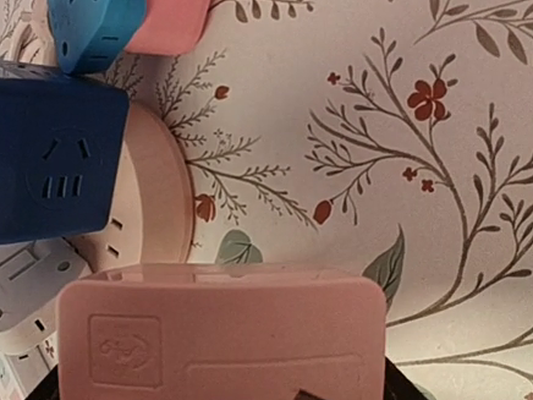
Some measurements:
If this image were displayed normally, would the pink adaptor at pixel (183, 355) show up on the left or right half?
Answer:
left
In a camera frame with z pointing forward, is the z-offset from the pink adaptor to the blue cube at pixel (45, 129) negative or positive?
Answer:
positive
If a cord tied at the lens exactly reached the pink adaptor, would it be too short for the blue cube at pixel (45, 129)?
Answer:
yes
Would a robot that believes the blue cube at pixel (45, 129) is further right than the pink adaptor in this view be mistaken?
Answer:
yes
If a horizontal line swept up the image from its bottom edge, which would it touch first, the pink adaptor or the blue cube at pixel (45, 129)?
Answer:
the pink adaptor
